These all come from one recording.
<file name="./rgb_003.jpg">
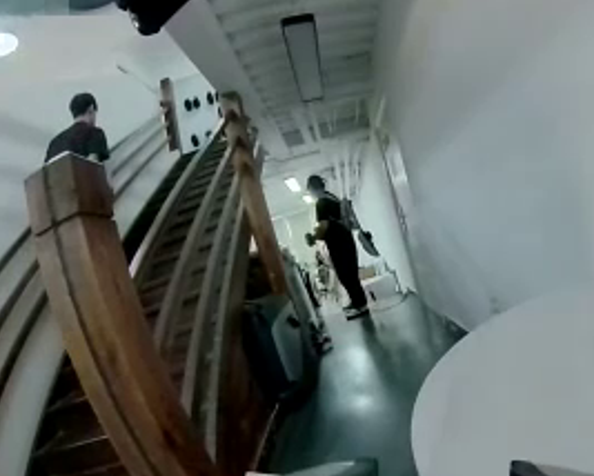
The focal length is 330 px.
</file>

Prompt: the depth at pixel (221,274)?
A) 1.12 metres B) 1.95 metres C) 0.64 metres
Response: B

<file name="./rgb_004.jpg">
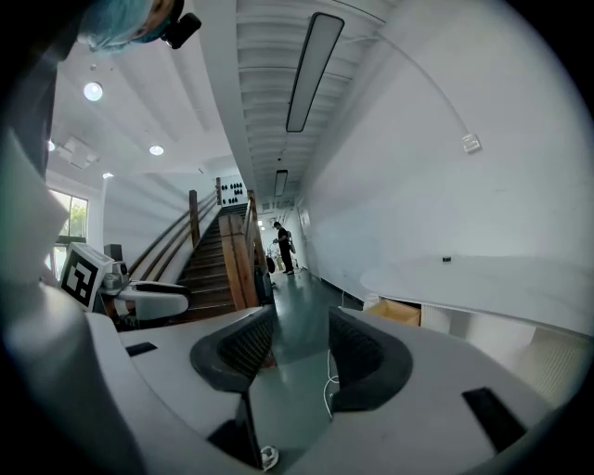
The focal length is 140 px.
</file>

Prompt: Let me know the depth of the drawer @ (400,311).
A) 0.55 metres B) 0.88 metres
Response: A

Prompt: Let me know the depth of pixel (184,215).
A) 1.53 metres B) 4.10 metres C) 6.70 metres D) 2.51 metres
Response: D

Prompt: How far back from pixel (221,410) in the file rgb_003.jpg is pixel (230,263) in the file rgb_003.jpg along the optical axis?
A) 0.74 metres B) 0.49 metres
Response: A

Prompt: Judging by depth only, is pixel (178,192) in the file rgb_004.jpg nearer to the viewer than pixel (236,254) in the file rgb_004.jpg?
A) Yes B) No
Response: B

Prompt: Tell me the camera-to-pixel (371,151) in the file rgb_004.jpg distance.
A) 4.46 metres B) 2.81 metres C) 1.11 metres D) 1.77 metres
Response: C

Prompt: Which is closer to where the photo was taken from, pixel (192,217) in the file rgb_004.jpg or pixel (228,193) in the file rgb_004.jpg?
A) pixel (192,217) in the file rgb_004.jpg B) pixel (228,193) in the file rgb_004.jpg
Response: A

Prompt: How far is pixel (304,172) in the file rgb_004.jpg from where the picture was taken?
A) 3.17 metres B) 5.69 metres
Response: A

